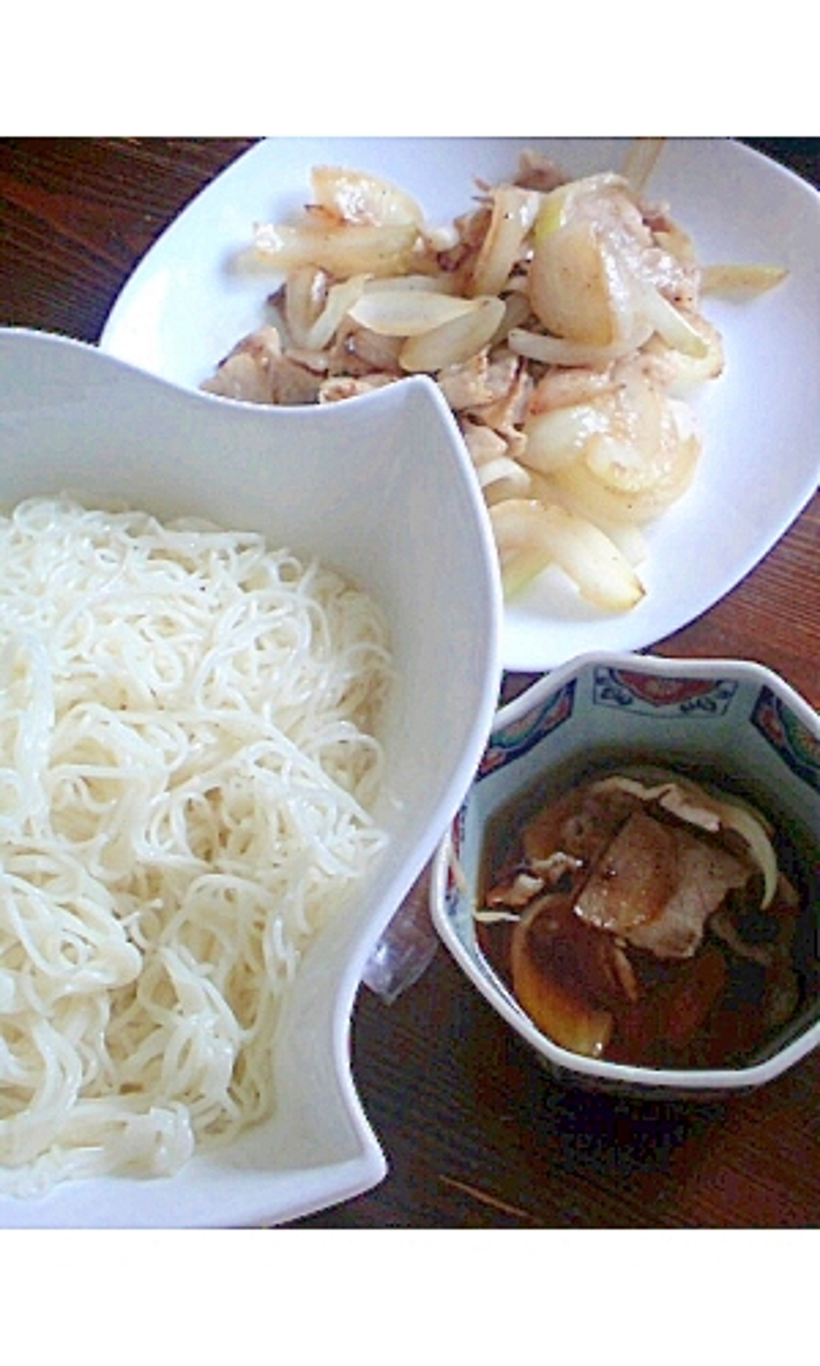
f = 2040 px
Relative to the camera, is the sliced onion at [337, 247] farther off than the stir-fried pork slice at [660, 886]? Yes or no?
yes

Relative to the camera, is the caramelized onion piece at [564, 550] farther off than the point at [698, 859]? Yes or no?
yes

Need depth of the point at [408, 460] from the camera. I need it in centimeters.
Looks like 52.7 cm.

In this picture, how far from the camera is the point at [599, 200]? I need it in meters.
Roughly 0.668 m from the viewpoint.

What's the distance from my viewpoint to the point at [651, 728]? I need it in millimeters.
I'd estimate 543 mm.

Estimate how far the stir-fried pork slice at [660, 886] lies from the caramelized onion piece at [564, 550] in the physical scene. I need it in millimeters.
About 126 mm, straight-line.

